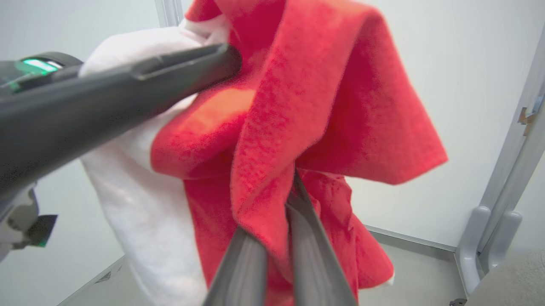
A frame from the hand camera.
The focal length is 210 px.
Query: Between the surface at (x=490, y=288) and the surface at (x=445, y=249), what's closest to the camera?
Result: the surface at (x=490, y=288)
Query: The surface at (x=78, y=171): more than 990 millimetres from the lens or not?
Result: no
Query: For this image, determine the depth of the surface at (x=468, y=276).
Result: 499 millimetres
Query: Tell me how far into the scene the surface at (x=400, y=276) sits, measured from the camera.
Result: 586 millimetres
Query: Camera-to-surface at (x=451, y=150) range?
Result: 499 millimetres
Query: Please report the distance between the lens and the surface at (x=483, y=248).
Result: 527 millimetres
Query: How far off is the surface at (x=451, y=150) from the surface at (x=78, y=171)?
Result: 912 millimetres
